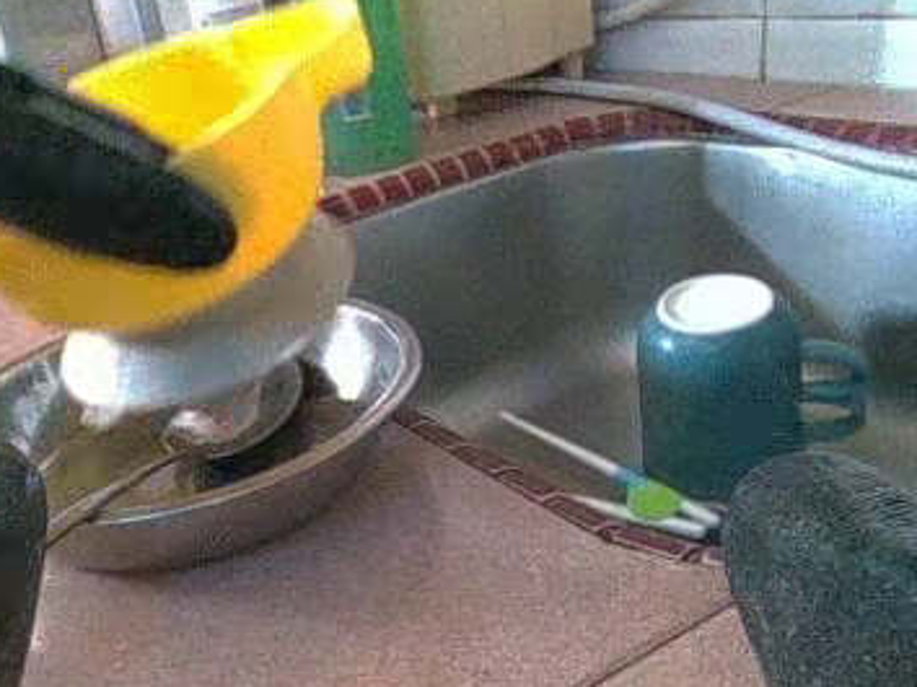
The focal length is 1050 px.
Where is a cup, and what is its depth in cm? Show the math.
Position in the image: (726, 387)
Opposite edges: (641, 387), (866, 387)
Size in pixels = 866 − 641 = 225 px
Real size ≈ 10.4 cm
Depth = focal length × real size / size in pixels = 1050 × 10.4 / 225 = 48.5 cm
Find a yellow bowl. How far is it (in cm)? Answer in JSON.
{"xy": [239, 136], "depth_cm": 24.5}
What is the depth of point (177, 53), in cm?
32.8
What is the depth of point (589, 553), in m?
0.245
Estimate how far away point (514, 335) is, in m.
0.623
